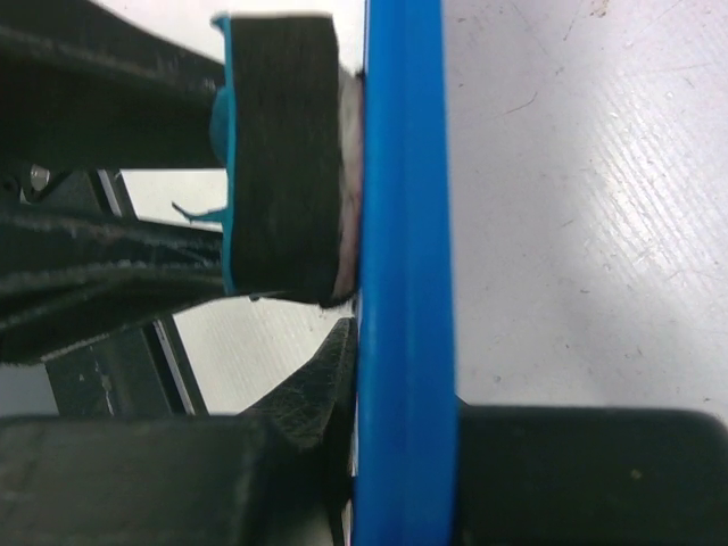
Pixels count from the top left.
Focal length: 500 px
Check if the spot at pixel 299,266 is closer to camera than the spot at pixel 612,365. Yes.
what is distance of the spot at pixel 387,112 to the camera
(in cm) 6.4 cm.
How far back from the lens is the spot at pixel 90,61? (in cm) 7.2 cm.
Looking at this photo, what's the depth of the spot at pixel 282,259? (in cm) 6.0 cm.
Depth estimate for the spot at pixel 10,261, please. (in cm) 6.5 cm.
